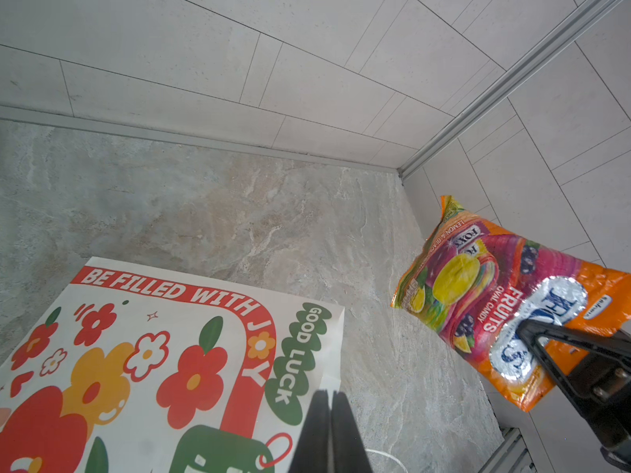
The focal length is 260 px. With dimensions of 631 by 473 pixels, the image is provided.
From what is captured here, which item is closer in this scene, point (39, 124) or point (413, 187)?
point (39, 124)

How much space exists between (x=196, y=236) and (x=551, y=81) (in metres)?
0.78

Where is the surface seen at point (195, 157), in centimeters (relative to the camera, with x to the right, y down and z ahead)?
(-21.4, -13.0, 48.9)

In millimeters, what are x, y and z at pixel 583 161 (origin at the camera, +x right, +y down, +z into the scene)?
(550, -143, 529)

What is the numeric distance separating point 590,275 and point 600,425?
0.11 m

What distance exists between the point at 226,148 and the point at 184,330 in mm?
424

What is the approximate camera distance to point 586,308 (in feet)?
0.68

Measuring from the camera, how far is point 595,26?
0.51 metres

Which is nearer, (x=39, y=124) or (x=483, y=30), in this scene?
(x=39, y=124)

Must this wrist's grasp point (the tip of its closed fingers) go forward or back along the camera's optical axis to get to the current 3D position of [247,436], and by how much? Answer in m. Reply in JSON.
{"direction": "forward", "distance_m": 0.052}

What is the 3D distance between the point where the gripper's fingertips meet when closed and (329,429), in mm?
26

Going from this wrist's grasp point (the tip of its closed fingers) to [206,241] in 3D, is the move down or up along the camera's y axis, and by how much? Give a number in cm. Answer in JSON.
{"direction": "up", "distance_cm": 4.7}

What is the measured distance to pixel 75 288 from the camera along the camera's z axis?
0.692 ft

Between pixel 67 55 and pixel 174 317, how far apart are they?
0.40m

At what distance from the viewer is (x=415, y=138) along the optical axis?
0.75 metres

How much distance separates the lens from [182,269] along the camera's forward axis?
0.40m

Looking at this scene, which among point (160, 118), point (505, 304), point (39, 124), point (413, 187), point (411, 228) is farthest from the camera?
point (413, 187)

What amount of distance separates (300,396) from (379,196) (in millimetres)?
634

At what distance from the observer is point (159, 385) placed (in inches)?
6.22

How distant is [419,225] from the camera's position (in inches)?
32.90

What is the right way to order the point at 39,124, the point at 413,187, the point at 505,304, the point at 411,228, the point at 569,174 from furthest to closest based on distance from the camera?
the point at 413,187 > the point at 411,228 > the point at 569,174 > the point at 39,124 > the point at 505,304

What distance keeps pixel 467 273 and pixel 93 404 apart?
0.995 ft

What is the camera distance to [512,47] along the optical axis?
0.56 meters

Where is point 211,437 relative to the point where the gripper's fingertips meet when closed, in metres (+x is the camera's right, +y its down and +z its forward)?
(-0.057, 0.044, 0.046)

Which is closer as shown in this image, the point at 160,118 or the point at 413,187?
the point at 160,118

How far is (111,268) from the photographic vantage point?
0.758 ft

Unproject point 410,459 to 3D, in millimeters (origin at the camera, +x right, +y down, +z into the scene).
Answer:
(174, 378, 450)
